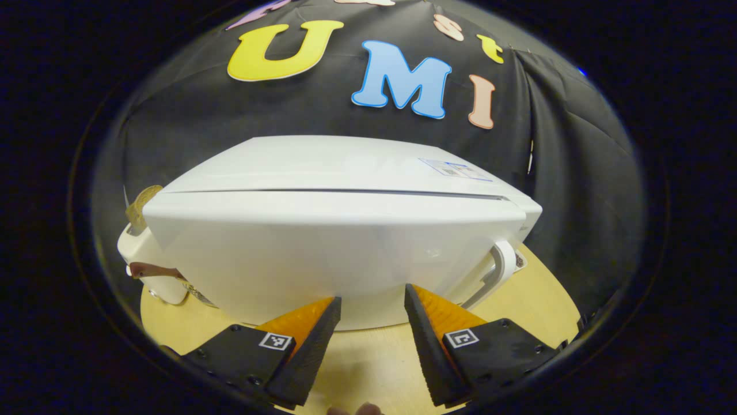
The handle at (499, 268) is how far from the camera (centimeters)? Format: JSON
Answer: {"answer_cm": 13.6}
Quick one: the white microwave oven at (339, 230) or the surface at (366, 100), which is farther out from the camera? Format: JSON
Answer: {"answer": "surface at (366, 100)"}
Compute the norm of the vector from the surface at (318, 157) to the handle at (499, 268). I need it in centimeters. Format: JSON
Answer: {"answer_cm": 22.6}
